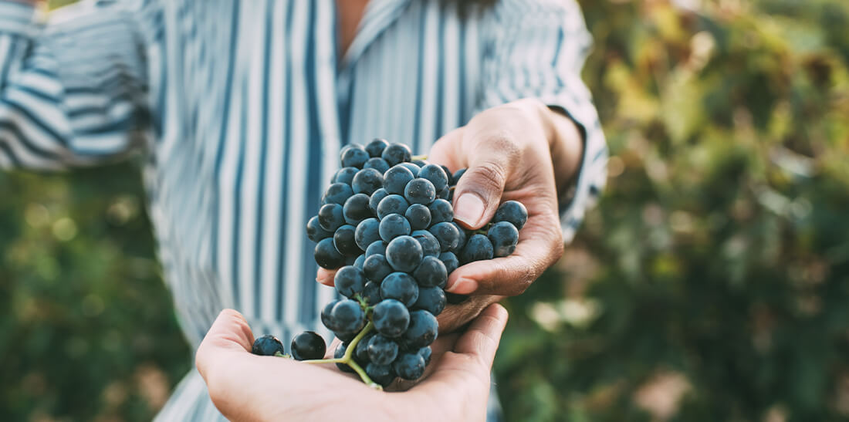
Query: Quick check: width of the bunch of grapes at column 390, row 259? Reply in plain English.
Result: It measures about 11.5 cm.
